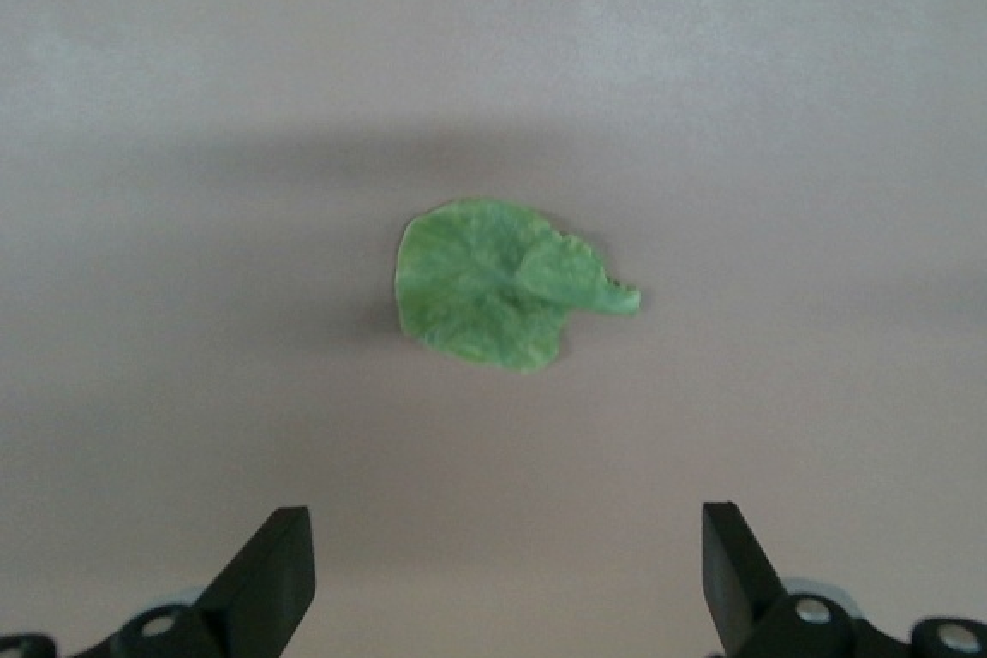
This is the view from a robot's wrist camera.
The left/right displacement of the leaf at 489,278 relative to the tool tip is 2.5 centimetres to the left.
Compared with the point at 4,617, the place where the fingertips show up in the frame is higher.
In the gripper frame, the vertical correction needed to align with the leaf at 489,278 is 2.8 centimetres up.
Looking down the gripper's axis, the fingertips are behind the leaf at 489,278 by 24.5 centimetres.
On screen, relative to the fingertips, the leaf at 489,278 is higher.
